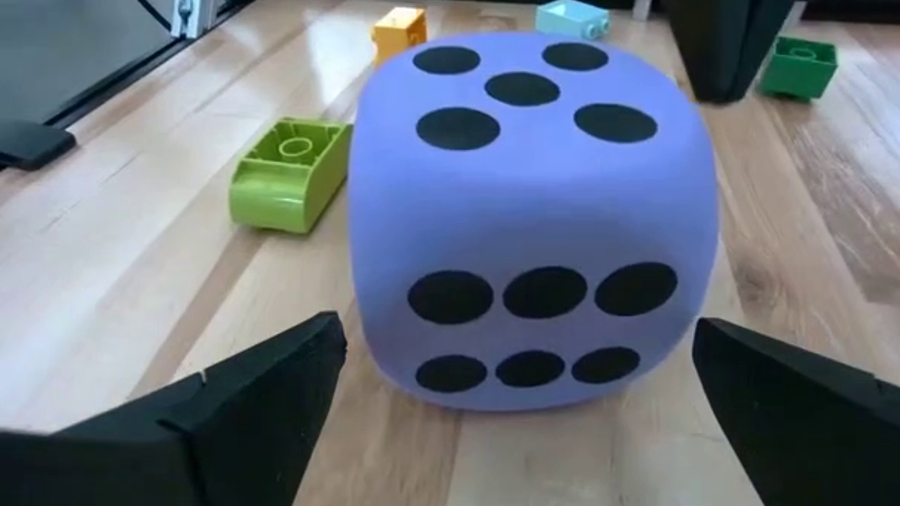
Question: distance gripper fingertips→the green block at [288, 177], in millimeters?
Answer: 121 mm

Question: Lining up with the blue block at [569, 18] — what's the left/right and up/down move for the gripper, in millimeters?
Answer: right: 51 mm; up: 89 mm

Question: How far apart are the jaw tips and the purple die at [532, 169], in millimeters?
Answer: 41 mm

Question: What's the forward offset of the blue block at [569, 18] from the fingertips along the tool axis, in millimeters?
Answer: 261 mm

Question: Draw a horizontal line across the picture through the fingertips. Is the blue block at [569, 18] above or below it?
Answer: above

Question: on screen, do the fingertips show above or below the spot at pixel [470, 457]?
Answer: above

